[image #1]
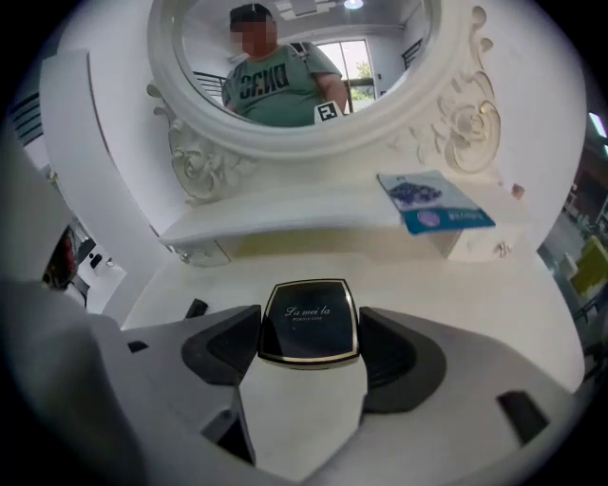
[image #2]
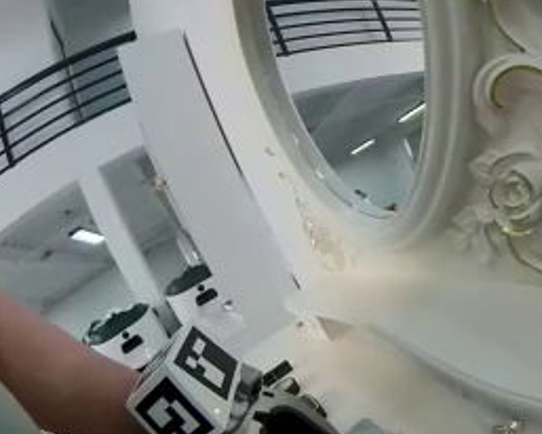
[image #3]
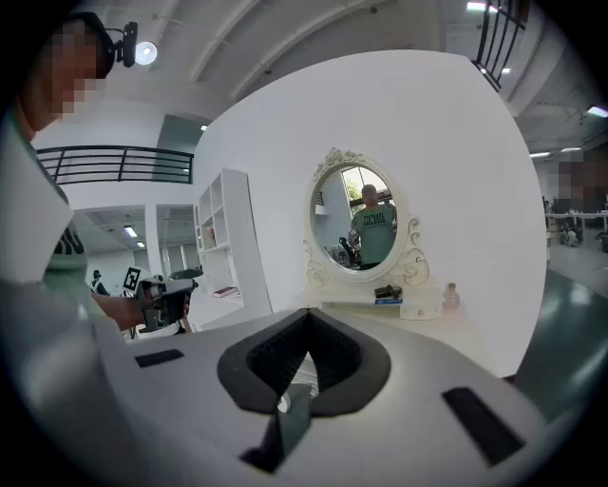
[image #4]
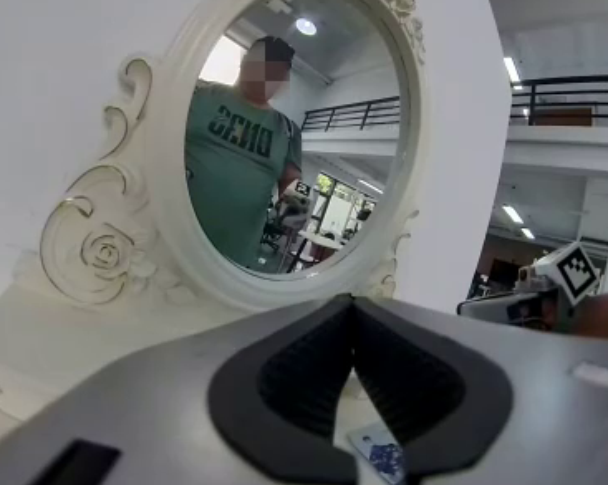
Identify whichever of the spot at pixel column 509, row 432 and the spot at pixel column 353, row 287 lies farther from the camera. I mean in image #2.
spot at pixel column 353, row 287
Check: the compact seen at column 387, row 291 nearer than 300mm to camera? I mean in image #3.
Nope.
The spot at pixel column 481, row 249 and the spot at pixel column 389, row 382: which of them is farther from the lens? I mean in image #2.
spot at pixel column 389, row 382
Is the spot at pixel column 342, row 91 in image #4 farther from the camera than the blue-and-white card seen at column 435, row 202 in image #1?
Yep.
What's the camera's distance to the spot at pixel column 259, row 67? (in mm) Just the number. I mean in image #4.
322
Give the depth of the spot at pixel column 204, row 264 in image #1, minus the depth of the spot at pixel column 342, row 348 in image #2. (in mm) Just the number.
-277
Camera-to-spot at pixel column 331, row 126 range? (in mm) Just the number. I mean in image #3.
721
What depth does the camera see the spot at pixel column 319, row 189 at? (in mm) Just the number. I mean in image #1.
220
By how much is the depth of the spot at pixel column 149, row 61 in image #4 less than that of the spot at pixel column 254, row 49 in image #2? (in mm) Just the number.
458
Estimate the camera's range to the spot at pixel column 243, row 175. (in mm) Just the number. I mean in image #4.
375
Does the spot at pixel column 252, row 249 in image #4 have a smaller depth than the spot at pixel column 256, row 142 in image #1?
Nope.
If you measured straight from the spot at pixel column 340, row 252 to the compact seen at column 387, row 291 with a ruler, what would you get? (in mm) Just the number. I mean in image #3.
326
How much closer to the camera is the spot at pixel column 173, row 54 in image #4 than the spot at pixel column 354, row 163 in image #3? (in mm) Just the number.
428
